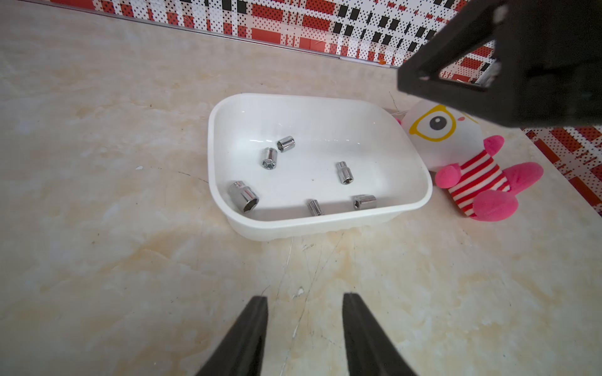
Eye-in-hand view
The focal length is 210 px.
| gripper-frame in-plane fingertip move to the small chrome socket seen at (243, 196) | left by 6.5 cm, then down by 2.5 cm |
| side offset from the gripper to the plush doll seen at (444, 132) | right by 19.9 cm |
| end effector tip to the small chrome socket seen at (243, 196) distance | 15.4 cm |
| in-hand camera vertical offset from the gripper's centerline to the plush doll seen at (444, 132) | up by 1.6 cm |
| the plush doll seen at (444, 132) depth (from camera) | 30.0 cm |
